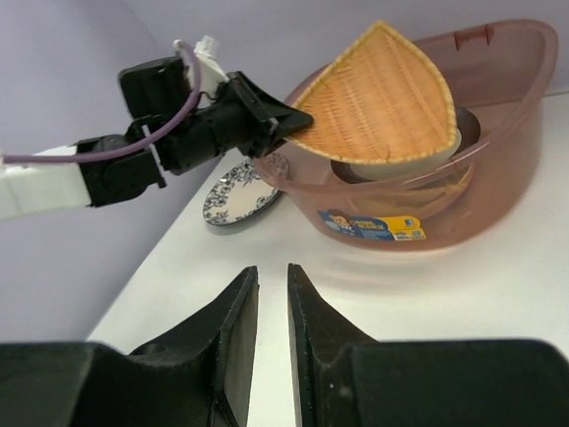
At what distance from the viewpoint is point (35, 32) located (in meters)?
0.768

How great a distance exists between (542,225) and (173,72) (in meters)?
0.458

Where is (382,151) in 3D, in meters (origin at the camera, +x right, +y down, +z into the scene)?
(0.125, -0.079, 0.497)

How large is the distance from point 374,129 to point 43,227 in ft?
2.195

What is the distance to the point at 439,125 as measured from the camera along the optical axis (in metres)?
0.467

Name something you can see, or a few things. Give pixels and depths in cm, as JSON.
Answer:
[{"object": "small label", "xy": [370, 226], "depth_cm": 50.0}]

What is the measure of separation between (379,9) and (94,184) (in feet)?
1.784

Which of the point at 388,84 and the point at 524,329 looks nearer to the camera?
the point at 524,329

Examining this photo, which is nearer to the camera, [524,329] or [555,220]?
[524,329]

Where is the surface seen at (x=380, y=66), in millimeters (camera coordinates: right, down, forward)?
(131, -201, 534)

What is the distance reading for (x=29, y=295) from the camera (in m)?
0.764

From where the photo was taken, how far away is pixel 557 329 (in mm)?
379

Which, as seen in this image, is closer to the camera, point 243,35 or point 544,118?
point 544,118

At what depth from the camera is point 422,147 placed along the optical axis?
1.561 ft

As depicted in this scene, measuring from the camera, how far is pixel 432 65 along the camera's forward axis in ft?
1.629

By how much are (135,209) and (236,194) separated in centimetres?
26.3

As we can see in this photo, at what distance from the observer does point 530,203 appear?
1.622 feet

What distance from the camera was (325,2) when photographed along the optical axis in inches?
27.34
